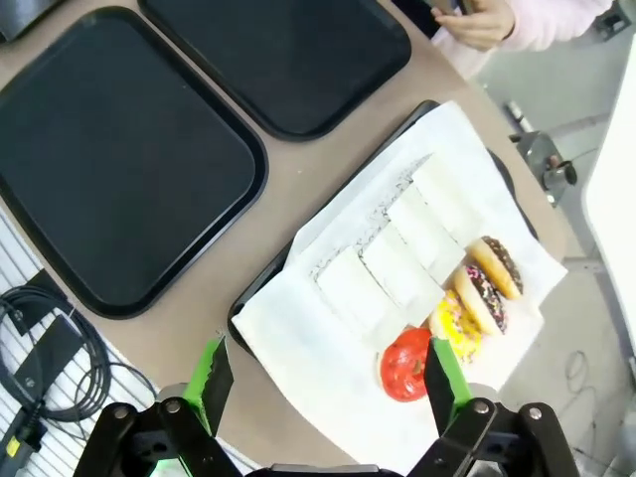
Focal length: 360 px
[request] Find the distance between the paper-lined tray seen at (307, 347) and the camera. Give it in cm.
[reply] 39.2 centimetres
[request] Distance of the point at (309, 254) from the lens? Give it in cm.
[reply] 38.5 centimetres
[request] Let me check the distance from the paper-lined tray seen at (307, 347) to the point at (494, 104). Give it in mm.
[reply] 1665 millimetres
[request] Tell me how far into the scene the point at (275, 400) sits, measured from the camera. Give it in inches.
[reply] 15.3 inches
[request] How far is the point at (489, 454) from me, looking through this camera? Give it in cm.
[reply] 8.7 centimetres
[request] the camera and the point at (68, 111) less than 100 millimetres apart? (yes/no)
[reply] no
